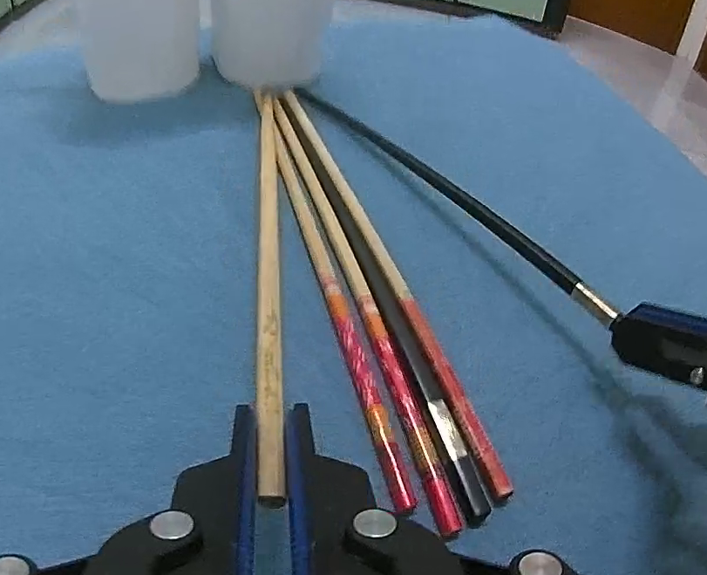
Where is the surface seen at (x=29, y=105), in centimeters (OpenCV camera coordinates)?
(-18.9, -11.0, 26.1)

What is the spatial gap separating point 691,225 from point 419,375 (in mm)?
226

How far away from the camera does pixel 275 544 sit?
0.137 meters

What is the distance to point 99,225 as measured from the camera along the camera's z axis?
0.205m

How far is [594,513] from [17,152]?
0.304 meters

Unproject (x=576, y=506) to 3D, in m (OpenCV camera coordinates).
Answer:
(0.077, 0.072, 0.158)

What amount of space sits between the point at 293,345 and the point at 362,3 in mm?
2048

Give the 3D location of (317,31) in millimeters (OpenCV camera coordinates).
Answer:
(-17, -147, 283)

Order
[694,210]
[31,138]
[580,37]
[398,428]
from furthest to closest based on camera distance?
1. [580,37]
2. [694,210]
3. [31,138]
4. [398,428]

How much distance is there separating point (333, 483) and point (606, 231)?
22.5 centimetres

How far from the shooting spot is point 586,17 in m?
2.351

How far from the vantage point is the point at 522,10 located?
1.888 m

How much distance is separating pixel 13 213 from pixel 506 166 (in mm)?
251

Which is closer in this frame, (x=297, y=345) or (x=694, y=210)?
(x=297, y=345)

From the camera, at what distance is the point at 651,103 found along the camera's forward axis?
1741 mm

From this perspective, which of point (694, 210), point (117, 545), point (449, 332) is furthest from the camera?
point (694, 210)

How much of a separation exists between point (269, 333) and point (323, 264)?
4.5 cm

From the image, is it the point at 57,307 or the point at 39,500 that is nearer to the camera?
the point at 39,500

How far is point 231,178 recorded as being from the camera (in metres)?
0.238

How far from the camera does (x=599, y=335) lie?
20.9 cm

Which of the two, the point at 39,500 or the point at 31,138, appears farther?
the point at 31,138

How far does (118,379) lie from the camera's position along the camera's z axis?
16.2cm

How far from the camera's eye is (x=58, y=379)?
0.157 meters
